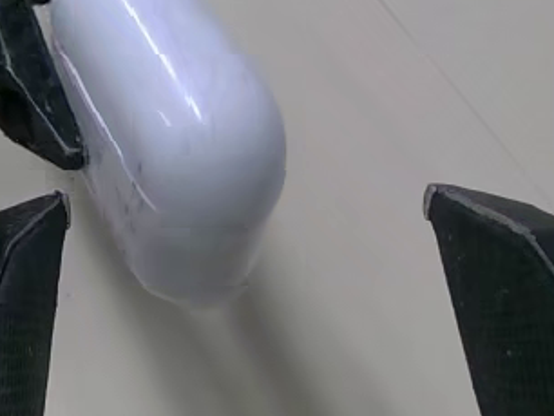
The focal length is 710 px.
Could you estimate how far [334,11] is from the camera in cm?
36.8

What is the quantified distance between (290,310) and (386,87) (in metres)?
0.13

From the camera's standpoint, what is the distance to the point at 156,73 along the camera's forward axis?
0.09 metres

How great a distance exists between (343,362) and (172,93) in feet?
0.63

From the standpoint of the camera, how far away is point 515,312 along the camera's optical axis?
0.08 m

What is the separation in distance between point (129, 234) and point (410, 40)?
0.971ft

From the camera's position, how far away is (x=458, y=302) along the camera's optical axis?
0.10 metres

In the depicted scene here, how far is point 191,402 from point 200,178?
176 millimetres

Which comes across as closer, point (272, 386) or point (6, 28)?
point (6, 28)

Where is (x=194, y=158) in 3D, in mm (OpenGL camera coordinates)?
(-10, 6, -85)

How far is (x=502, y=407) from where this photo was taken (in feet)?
0.28

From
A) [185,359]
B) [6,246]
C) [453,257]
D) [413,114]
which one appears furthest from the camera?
[413,114]

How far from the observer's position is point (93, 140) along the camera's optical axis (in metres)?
0.10

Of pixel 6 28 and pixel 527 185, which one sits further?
pixel 527 185

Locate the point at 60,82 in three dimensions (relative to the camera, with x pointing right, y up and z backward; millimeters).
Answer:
(-34, 19, -106)

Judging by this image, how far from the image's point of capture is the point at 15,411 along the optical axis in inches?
2.91

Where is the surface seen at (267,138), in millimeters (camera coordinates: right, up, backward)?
(-1, 9, -89)

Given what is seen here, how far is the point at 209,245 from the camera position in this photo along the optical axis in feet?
0.30

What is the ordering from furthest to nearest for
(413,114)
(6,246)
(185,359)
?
(413,114)
(185,359)
(6,246)

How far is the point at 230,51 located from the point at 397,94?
258mm

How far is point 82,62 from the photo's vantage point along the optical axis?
0.10 metres

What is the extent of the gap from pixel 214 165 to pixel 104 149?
20 millimetres
